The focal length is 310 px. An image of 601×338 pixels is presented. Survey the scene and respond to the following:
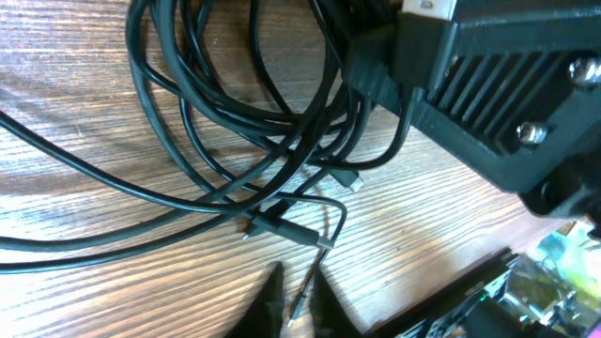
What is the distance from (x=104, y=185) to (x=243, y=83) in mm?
70

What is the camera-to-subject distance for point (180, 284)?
0.166 meters

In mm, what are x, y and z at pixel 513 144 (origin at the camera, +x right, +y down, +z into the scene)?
(67, -8, 96)

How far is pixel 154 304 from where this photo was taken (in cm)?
16.4

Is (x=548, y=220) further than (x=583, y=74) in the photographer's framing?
Yes

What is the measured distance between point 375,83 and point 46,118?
0.109 metres

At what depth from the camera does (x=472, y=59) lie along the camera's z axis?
0.270 ft

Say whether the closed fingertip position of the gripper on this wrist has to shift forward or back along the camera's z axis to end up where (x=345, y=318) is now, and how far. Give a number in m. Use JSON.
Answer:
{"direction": "back", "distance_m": 0.035}

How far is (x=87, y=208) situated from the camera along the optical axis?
0.399 feet

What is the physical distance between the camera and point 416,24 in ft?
0.254

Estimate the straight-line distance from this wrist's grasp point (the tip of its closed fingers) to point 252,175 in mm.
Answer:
47

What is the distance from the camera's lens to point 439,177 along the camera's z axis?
0.868 feet

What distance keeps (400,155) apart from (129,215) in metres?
0.172

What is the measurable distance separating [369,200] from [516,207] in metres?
0.331

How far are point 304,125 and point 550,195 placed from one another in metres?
0.088

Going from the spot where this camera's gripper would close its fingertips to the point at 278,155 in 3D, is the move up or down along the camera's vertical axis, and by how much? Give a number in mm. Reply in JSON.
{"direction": "up", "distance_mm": 39}

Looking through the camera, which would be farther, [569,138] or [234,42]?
[234,42]

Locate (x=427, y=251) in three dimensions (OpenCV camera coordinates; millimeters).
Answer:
(138, 88, 330)

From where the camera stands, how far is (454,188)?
290mm

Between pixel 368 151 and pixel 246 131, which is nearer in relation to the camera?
pixel 246 131

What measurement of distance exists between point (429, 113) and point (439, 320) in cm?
38.6

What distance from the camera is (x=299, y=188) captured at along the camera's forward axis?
0.574 feet

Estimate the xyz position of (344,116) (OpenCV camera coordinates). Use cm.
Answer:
(2.3, -2.9, 16.6)

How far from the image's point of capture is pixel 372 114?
18.2cm

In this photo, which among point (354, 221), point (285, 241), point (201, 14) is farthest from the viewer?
point (354, 221)

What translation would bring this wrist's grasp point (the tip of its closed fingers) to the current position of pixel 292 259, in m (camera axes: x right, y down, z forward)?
(-0.005, 0.028, 0.114)

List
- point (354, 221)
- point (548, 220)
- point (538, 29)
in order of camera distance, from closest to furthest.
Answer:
1. point (538, 29)
2. point (354, 221)
3. point (548, 220)
